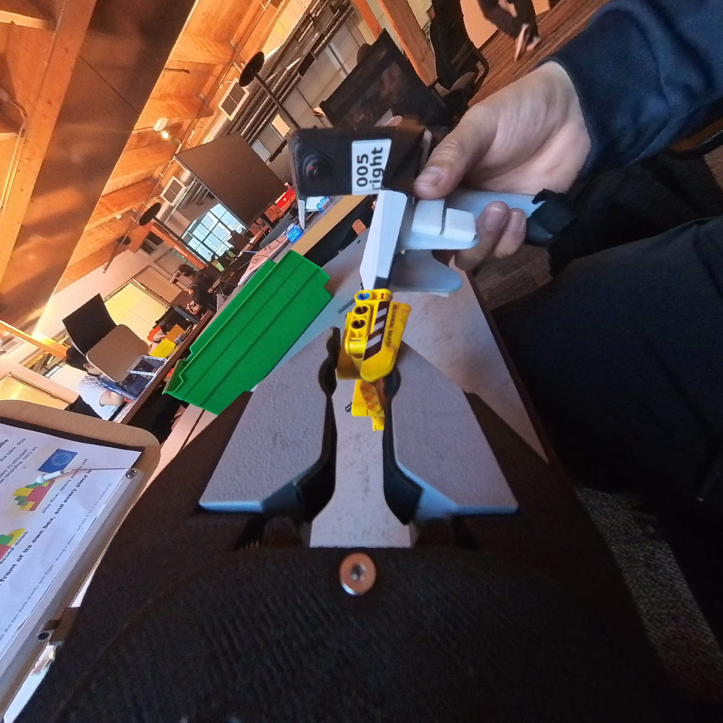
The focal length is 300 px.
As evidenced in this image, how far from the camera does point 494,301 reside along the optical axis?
1.24 meters

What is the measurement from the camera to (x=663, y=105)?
0.19m

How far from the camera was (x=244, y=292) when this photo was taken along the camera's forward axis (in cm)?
62.6

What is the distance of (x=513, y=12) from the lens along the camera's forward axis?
3.17 metres

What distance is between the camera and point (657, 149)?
0.21m

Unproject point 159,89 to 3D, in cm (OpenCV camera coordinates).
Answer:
(-308.0, -413.4, 461.6)

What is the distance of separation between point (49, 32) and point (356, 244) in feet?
15.17

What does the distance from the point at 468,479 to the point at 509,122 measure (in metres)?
0.22

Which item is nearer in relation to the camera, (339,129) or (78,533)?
(339,129)

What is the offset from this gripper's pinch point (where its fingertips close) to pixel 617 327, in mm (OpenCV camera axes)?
(201, -12, 86)

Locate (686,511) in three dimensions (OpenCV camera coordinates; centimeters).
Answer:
(21.9, 10.1, 20.5)

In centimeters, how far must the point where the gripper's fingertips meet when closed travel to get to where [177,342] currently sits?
265.2

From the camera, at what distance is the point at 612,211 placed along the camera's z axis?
62.2 centimetres

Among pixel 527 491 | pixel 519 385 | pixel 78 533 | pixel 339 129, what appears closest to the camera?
pixel 527 491

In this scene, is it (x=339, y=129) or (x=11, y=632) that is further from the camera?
(x=11, y=632)

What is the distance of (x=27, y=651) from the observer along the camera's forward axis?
10.24 inches

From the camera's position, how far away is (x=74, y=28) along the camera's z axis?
2.79 metres

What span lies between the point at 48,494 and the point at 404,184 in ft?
1.62

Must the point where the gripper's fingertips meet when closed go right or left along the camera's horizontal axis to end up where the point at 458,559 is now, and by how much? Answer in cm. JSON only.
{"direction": "right", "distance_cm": 1.7}

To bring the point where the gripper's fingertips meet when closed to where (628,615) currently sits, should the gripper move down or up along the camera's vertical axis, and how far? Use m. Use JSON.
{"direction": "down", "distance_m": 0.056}

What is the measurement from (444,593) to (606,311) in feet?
0.94

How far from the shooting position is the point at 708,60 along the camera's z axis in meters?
0.17

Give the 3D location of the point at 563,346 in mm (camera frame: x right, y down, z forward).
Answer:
(177, -13, 267)

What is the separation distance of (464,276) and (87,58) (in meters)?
5.02

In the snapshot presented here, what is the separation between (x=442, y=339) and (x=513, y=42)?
595.0 centimetres

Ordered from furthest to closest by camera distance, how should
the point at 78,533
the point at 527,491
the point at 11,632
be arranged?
1. the point at 78,533
2. the point at 11,632
3. the point at 527,491

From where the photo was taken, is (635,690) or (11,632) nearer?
(635,690)
